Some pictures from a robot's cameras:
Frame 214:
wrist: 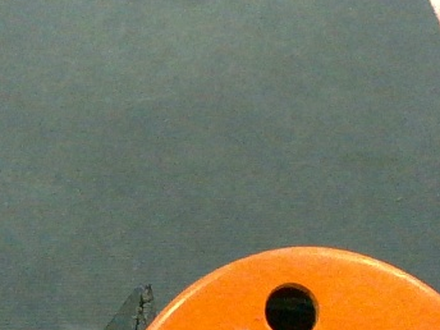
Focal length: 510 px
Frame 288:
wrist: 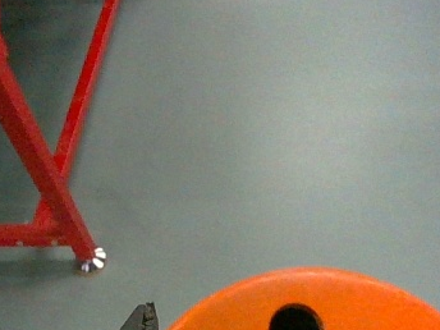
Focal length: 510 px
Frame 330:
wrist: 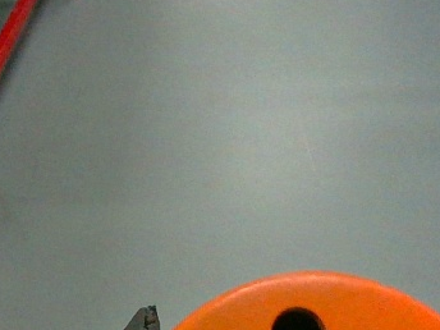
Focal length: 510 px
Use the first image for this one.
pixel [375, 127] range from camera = 39.0 centimeters
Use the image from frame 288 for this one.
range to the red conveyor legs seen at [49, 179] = 103.1 centimeters
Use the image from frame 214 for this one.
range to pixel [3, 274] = 31.2 centimeters
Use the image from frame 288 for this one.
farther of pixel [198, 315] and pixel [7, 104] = pixel [7, 104]
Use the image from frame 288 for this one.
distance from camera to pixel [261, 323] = 6.9 centimeters
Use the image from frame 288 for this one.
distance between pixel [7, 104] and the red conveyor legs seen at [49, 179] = 22.7 centimeters
